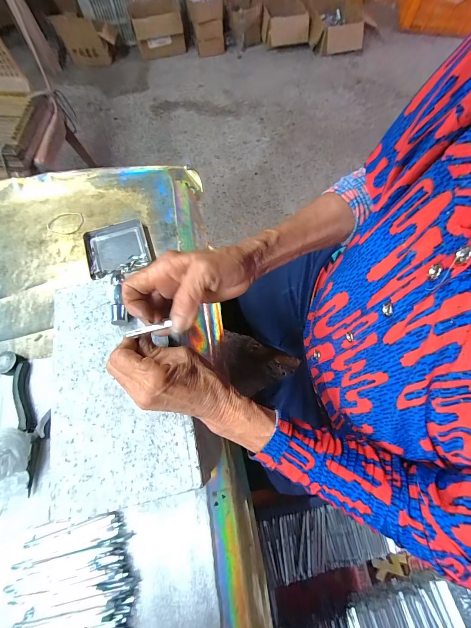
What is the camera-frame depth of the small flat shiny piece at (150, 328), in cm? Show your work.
Opposite edges: (124, 336), (172, 325)
True size across the line of sight ≈ 4.3 cm
Size in pixels = √((172 - 124)² + (336 - 325)²) = 49 px
Focal length ≈ 270 px
Distance from the camera = focal length · true size / size in pixels = 270 · 4.3 / 49 = 23.7 cm
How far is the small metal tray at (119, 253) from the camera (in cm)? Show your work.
Opposite edges: (86, 258), (151, 242)
True size across the line of sight ≈ 11.1 cm
Size in pixels = √((151 - 86)² + (258 - 242)²) = 67 px
Distance from the camera = focal length · true size / size in pixels = 270 · 11.1 / 67 = 44.7 cm
